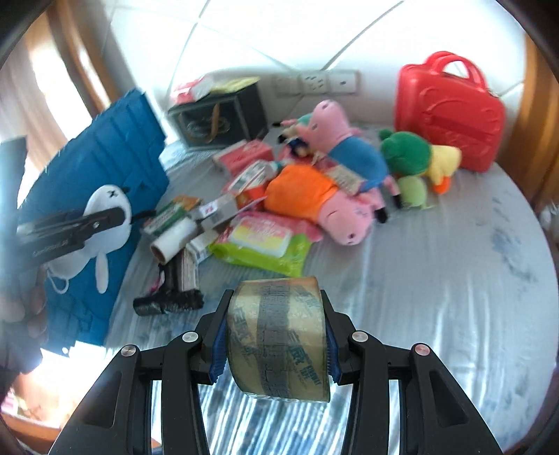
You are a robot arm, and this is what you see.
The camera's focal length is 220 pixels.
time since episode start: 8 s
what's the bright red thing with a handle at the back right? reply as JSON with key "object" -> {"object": "carrying case"}
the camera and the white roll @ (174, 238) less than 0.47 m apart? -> Yes.
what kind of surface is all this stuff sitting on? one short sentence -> The items are on a pale, shiny grey-white tabletop.
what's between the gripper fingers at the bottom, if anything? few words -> a tan and grey, shiny rounded object
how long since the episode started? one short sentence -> It has been 8 s since the episode started.
